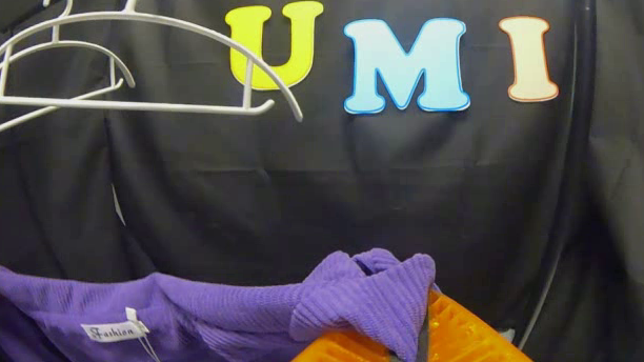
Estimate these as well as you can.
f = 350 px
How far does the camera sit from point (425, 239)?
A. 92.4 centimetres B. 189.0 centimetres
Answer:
A
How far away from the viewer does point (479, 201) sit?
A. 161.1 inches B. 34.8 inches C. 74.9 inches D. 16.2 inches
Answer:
B
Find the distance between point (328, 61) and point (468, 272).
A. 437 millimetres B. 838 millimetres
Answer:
B
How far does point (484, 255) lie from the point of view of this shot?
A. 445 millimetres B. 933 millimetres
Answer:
B
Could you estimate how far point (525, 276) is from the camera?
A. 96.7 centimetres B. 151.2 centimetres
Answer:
A
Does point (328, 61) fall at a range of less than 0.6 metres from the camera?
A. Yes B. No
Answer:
B
